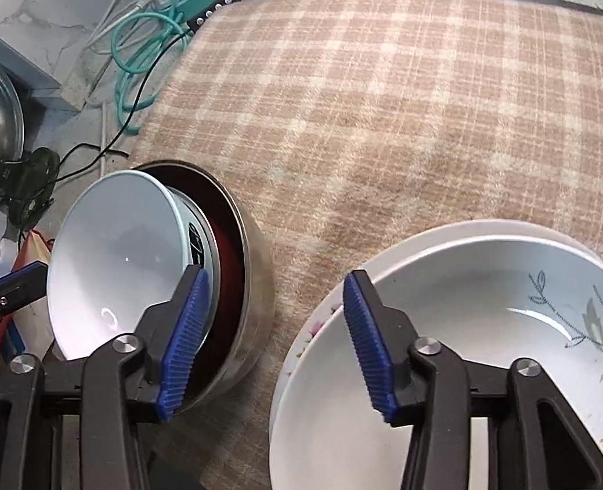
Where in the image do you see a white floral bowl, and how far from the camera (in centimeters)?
(502, 341), 14.7 centimeters

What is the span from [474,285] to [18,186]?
0.598m

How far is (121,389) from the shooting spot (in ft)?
0.208

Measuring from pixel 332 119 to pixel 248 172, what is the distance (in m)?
0.071

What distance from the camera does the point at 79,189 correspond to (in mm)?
378

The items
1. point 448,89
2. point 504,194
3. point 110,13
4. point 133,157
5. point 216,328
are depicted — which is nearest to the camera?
point 216,328

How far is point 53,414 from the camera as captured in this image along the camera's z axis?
0.064m

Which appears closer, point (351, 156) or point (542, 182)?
point (542, 182)

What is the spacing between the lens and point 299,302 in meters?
0.213

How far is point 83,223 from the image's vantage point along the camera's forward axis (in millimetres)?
177

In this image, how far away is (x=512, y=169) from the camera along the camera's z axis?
0.602 feet

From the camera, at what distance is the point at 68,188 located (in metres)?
0.390

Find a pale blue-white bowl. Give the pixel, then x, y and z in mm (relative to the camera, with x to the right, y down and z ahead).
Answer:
(119,266), at (-101, 15, 183)

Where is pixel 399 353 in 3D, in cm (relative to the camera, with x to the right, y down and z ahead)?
(2.4, 2.7, 8.2)

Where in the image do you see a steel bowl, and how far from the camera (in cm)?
(255, 301), 15.9 cm

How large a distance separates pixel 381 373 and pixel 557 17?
29.8 cm

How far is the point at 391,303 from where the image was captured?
0.513 ft

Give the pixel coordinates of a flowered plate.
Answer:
[312, 328]

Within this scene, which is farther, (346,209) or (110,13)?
(110,13)

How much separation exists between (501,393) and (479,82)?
20.7cm

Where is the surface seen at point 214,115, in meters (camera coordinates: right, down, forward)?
(-0.073, -0.107, 0.279)
